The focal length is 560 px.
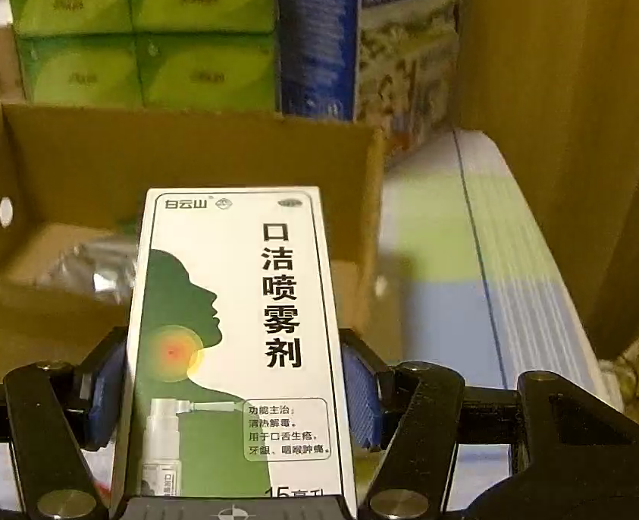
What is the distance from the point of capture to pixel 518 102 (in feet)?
2.242

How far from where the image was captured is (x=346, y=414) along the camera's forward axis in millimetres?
124

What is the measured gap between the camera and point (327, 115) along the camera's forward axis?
0.542m

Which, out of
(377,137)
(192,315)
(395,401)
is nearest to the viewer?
(395,401)

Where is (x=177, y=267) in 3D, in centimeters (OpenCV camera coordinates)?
(-3.6, 0.2, 14.4)

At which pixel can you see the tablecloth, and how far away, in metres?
(462, 226), 0.548 metres

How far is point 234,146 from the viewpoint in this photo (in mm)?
436

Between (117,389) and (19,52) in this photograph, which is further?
(19,52)

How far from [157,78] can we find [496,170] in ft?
1.285

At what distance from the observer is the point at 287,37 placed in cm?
52.2

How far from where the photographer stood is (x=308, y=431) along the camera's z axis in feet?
0.395

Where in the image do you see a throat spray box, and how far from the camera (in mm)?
(238, 332), 134 mm

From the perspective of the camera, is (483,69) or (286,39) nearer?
(286,39)

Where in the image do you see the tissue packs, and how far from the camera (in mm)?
[143, 21], 482 mm

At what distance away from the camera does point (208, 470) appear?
0.112 metres

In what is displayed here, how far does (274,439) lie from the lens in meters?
0.118

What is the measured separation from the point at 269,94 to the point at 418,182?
0.624 ft

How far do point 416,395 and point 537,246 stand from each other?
47.9 centimetres

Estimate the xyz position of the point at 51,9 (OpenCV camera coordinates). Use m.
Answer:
(-0.256, -0.243, 0.470)

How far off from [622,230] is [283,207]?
2.704ft
